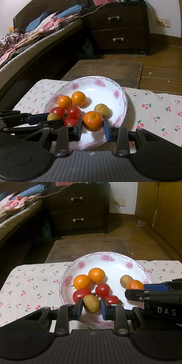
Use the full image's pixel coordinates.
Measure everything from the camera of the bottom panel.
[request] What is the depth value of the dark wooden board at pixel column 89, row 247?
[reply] 357 millimeters
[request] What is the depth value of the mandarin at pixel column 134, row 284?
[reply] 166 millimeters
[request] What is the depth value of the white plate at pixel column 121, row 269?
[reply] 247 millimeters
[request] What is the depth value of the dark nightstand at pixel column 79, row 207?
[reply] 754 millimeters
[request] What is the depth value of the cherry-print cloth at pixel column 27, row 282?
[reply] 240 millimeters
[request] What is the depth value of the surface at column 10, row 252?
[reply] 340 millimeters
